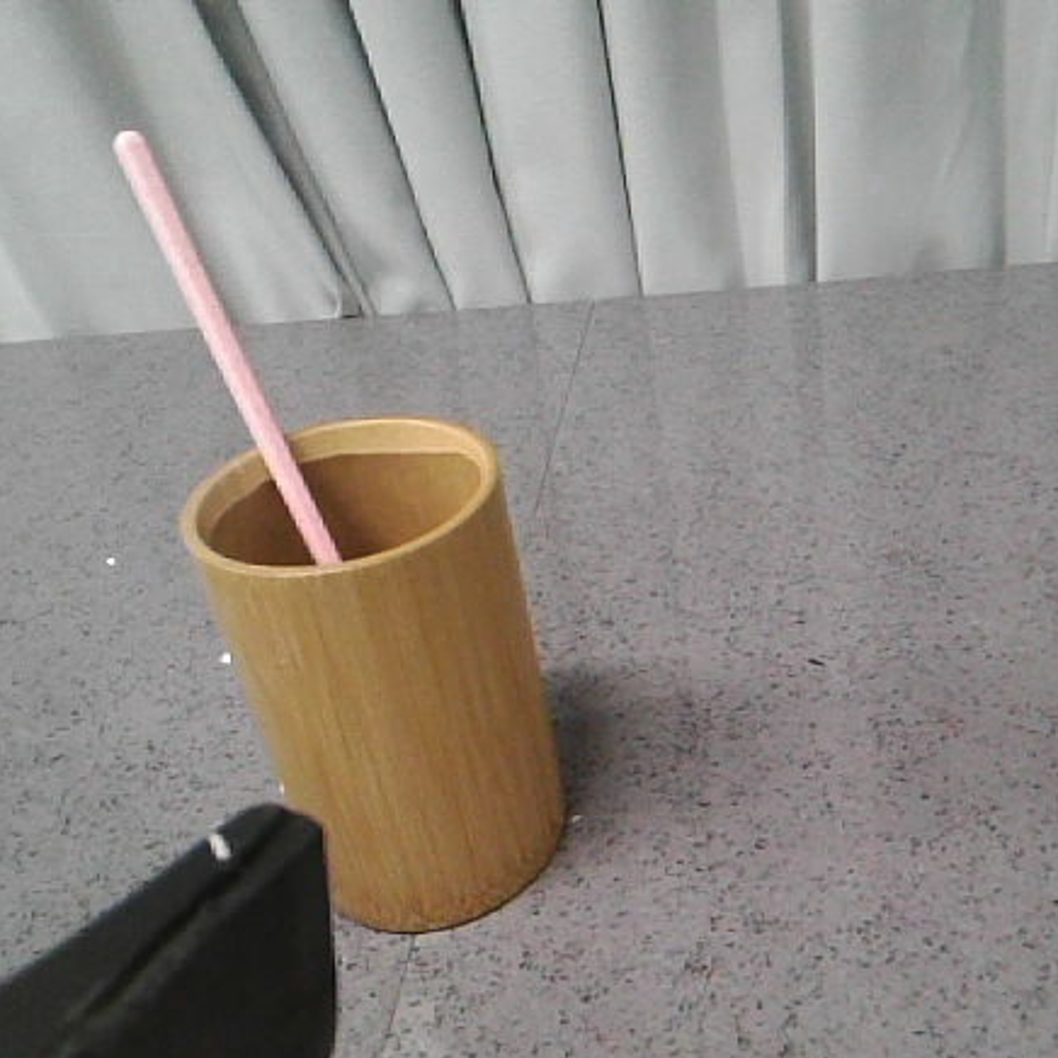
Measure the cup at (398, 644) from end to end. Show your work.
Physical size ≈ 15.1 cm
Endpoints: (312, 427), (501, 903)
Size in the image = √((501 − 312)² + (903 − 427)²) = 512 px
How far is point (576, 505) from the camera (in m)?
0.548
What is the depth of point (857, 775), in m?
0.390
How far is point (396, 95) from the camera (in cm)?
68.3
